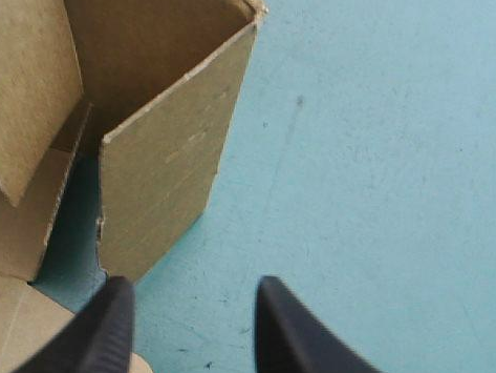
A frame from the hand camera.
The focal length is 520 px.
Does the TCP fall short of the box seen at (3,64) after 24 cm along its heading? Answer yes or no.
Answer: No.
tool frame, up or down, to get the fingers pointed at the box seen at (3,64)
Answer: Up.
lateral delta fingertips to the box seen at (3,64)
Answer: Left by 82 mm.
